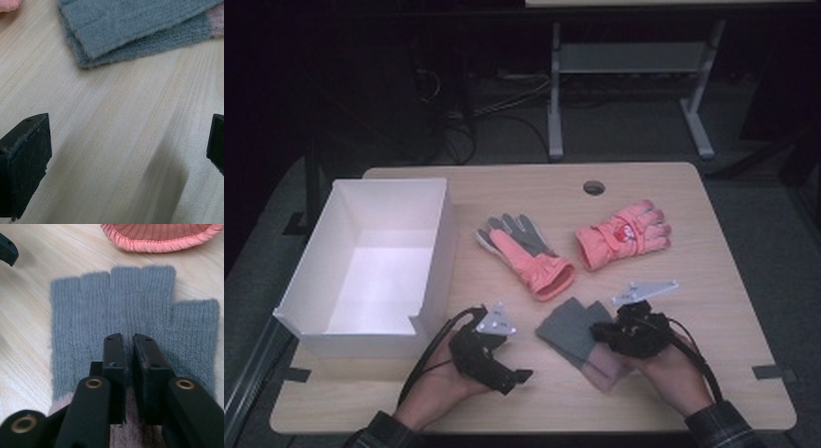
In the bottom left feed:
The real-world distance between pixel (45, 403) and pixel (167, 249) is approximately 6 inches.
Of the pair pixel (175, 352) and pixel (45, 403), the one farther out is pixel (45, 403).
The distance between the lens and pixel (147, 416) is 3 inches.
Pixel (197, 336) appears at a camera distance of 5 inches.
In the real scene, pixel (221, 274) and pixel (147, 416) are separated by 6 inches, point to point.
